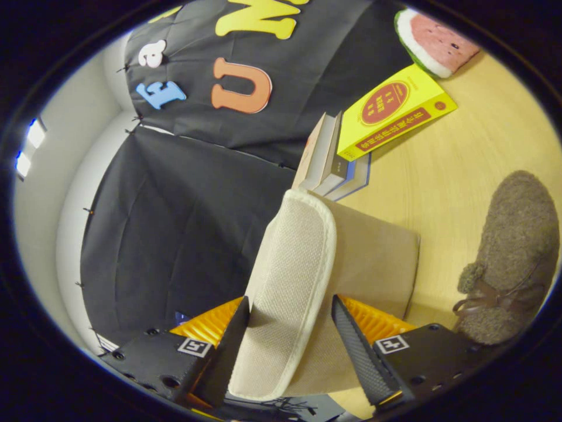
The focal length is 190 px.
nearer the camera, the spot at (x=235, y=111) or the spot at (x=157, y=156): The spot at (x=235, y=111).
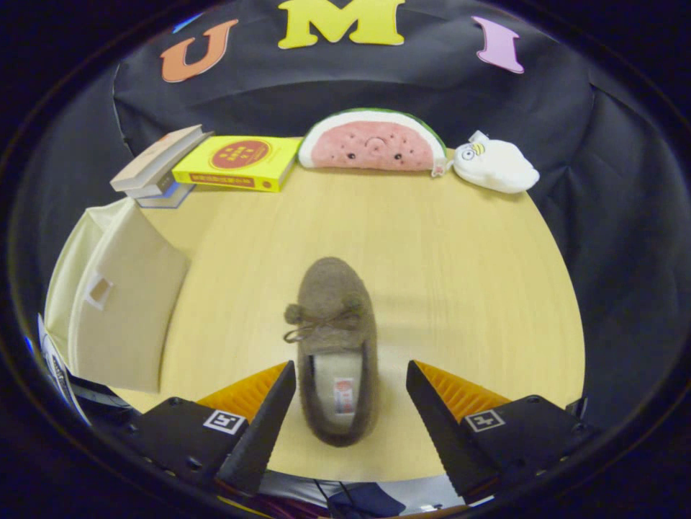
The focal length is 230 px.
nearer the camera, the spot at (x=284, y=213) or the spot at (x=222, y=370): The spot at (x=222, y=370).
